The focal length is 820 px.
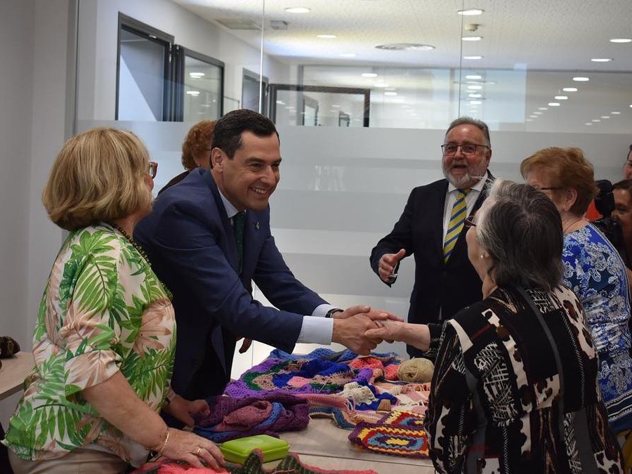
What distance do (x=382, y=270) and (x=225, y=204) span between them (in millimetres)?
983

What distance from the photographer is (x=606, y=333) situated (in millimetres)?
2552

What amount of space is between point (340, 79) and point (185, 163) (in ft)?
4.24

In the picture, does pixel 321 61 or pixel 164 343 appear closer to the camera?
pixel 164 343

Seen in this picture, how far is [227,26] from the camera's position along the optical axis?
509 centimetres

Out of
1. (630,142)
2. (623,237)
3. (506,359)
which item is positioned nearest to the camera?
(506,359)

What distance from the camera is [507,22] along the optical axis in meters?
4.77

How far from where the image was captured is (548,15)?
472 centimetres

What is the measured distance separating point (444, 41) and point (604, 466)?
136 inches

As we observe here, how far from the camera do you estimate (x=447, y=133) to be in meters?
3.75

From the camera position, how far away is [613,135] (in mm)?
4674

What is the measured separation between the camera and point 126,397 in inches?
67.3

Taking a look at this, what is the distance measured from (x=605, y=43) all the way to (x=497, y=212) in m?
3.31

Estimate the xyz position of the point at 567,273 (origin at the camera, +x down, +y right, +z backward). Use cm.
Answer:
(11, 76, -251)

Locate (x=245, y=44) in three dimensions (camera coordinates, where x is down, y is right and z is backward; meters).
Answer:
(-1.18, -0.43, -5.07)

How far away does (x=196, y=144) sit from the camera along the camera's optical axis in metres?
3.87

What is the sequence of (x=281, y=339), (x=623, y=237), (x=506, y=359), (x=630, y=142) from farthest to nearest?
1. (x=630, y=142)
2. (x=623, y=237)
3. (x=281, y=339)
4. (x=506, y=359)

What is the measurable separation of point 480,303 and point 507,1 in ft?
11.2

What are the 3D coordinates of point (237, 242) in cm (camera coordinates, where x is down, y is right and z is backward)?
(2, -25, -258)

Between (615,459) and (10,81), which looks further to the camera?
(10,81)

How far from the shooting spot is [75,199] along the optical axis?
5.92 feet

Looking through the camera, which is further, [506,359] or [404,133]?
[404,133]

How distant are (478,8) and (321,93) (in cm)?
104
